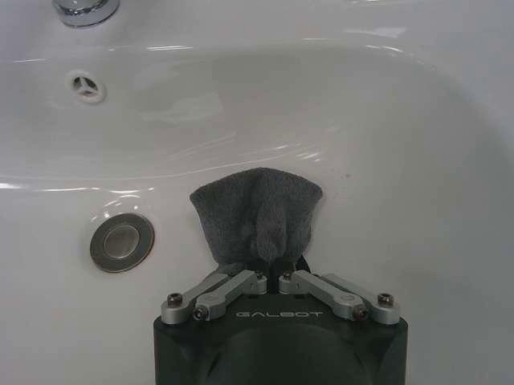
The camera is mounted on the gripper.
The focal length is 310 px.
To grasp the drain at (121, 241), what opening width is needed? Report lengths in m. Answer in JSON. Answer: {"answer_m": 0.06}
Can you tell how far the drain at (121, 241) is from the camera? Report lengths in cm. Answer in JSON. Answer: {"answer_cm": 29}
